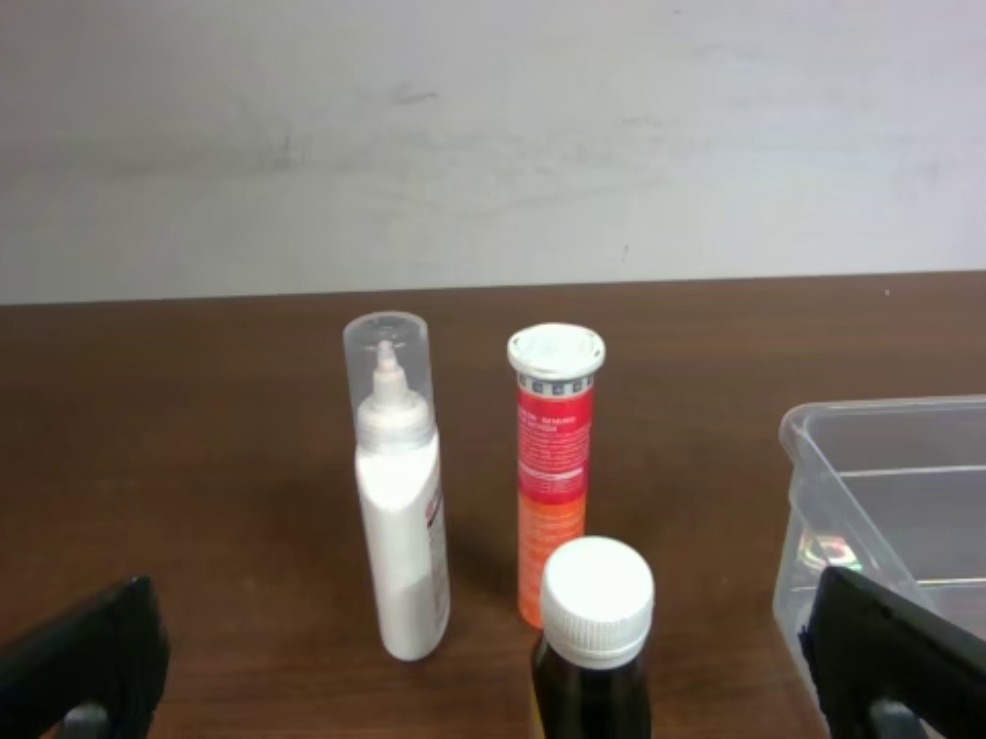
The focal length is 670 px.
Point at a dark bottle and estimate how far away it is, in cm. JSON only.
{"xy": [598, 586], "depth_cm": 17.6}
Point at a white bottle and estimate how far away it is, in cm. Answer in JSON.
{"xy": [397, 454], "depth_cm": 24.4}
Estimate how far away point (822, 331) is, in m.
0.53
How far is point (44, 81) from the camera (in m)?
0.53
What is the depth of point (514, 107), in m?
0.55
